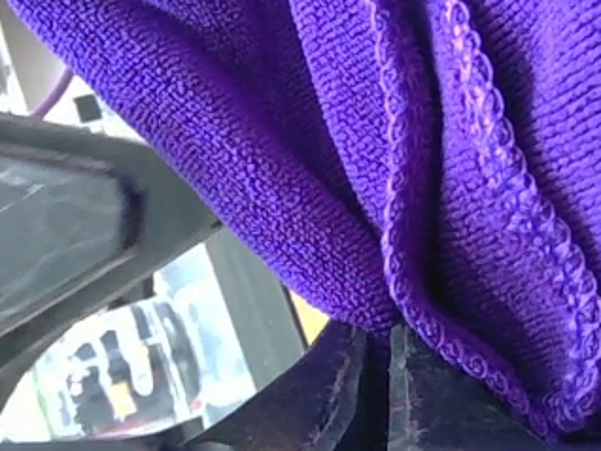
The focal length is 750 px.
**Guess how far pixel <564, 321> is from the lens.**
9.2 cm

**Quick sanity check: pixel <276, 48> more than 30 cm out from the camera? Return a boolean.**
False

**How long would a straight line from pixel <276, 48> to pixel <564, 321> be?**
6.3 cm

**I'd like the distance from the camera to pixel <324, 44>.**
11.1 cm

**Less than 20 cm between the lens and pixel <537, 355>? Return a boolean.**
True

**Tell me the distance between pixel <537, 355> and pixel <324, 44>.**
5.5 cm

